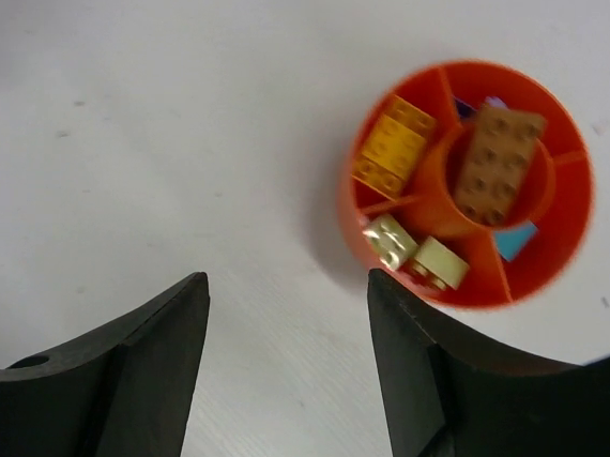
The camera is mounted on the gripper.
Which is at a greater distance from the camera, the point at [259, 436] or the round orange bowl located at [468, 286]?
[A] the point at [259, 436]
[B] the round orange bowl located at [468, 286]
A
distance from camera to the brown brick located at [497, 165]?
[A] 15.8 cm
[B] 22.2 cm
B
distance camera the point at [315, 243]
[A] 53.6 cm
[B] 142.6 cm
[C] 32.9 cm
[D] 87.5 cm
C
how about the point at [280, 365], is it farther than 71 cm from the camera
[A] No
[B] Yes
A
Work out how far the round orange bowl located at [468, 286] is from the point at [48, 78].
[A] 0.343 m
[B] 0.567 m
A
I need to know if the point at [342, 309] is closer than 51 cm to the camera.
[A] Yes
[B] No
A
